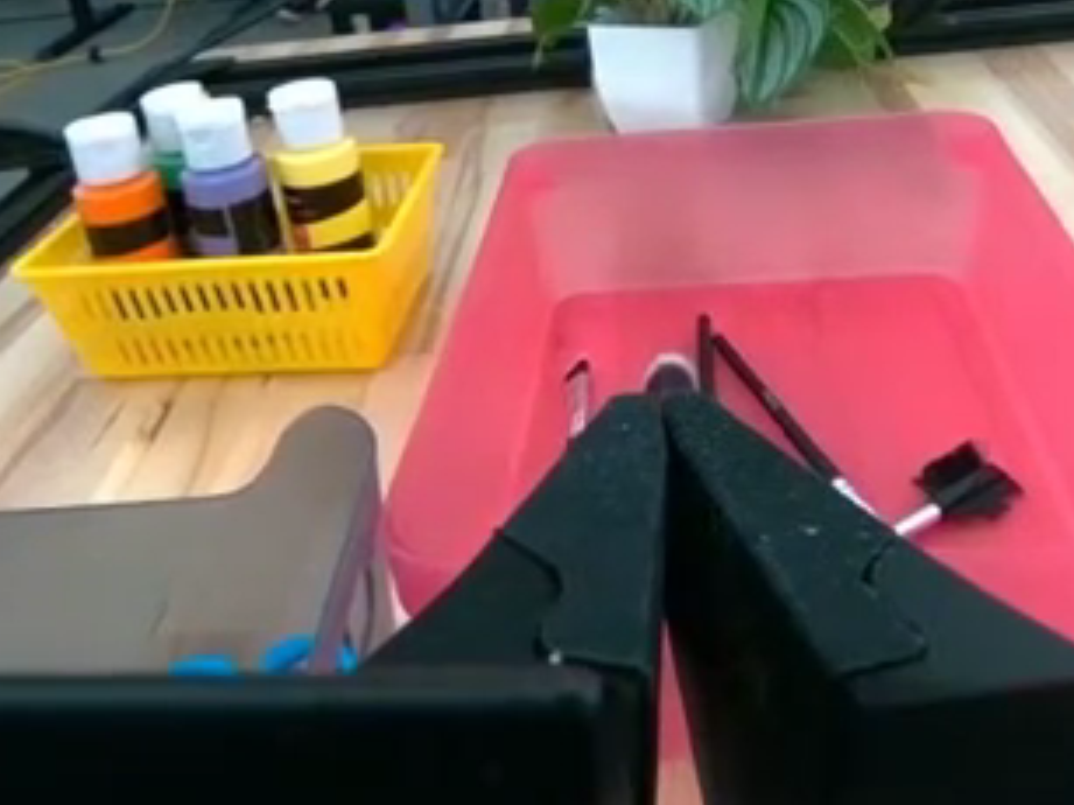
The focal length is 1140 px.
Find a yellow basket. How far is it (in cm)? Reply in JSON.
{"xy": [274, 313], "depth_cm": 44.4}
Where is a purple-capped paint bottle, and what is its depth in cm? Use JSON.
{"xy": [222, 183], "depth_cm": 45.7}
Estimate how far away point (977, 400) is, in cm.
38.8
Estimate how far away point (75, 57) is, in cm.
449.1
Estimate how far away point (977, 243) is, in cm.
44.4
